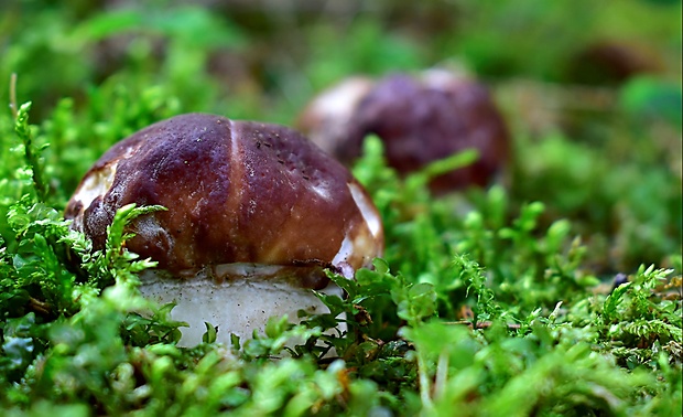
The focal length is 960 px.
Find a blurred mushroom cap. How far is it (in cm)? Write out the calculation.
Location: (416, 125)
Endpoints: (304, 111), (509, 138)
Span in the image = √((509 - 304)² + (138 - 111)²) = 207 px
Physical span ≈ 7.3 cm
Depth = focal length · physical span / span in the image = 960 · 7.3 / 207 = 33.9 cm
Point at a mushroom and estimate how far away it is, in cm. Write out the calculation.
Location: (230, 220)
Endpoints: (78, 186), (380, 253)
Span in the image = √((380 - 78)² + (253 - 186)²) = 309 px
Physical span ≈ 6.5 cm
Depth = focal length · physical span / span in the image = 960 · 6.5 / 309 = 20.2 cm
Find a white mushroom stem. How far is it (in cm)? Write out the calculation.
Location: (232, 301)
Endpoints: (140, 290), (340, 295)
Span in the image = √((340 - 140)² + (295 - 290)²) = 200 px
Physical span ≈ 4.3 cm
Depth = focal length · physical span / span in the image = 960 · 4.3 / 200 = 20.6 cm
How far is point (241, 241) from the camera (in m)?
0.195
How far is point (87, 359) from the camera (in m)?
0.167
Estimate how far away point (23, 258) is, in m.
0.201
